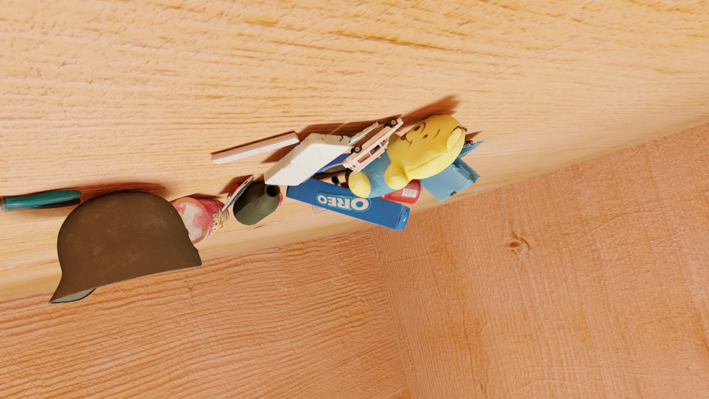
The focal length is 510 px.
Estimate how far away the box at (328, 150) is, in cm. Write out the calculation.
Endpoints: (265, 182), (378, 123)
Physical size ≈ 21.0 cm
Size in the image = √((378 − 265)² + (182 − 123)²) = 127 px
Distance = focal length × physical size / size in the image = 510 × 21.0 / 127 = 84.3 cm
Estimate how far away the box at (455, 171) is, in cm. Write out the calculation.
Endpoints: (423, 188), (483, 140)
Physical size ≈ 17.8 cm
Size in the image = √((483 − 423)² + (188 − 140)²) = 77 px
Distance = focal length × physical size / size in the image = 510 × 17.8 / 77 = 117.9 cm
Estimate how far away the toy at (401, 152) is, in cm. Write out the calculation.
Endpoints: (352, 193), (463, 127)
Physical size ≈ 21.5 cm
Size in the image = √((463 − 352)² + (193 − 127)²) = 129 px
Distance = focal length × physical size / size in the image = 510 × 21.5 / 129 = 85.0 cm
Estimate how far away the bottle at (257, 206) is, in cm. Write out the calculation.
Endpoints: (276, 185), (239, 222)
Physical size ≈ 10.9 cm
Size in the image = √((276 − 239)² + (222 − 185)²) = 52 px
Distance = focal length × physical size / size in the image = 510 × 10.9 / 52 = 106.9 cm
